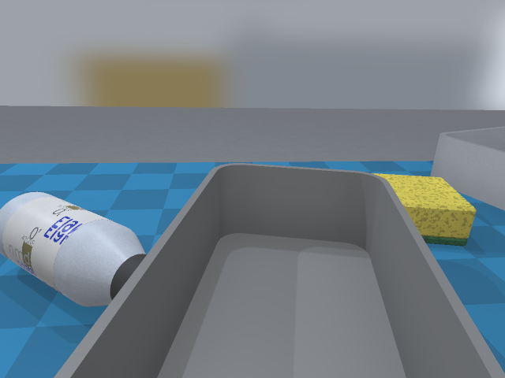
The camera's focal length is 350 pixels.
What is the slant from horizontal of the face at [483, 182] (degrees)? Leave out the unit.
90
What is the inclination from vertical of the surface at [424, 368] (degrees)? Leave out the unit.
0
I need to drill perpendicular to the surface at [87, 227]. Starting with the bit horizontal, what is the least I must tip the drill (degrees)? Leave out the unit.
82
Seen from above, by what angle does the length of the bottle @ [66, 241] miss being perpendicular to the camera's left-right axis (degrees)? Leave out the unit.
58
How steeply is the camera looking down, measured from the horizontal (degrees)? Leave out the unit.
22
